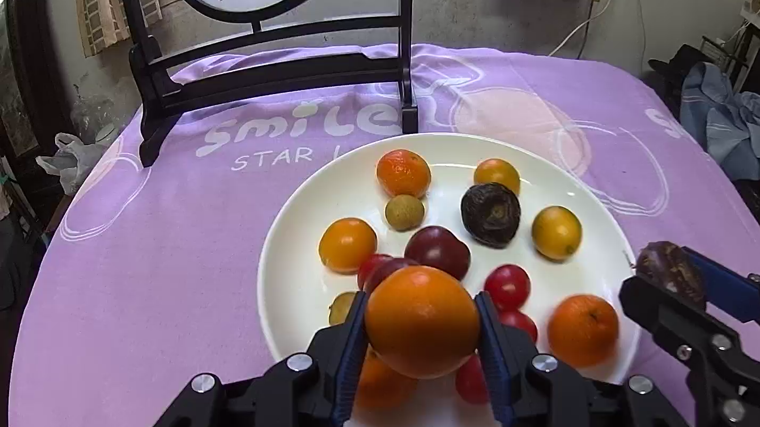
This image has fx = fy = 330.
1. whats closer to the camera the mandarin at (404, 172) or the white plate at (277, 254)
white plate
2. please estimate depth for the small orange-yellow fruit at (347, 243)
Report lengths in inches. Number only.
7.9
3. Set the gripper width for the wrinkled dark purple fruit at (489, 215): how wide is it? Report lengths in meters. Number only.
0.043
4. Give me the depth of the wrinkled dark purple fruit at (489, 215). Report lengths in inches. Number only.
8.8
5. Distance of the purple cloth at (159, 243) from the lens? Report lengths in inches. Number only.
8.8
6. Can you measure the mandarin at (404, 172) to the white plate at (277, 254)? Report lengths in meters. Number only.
0.109
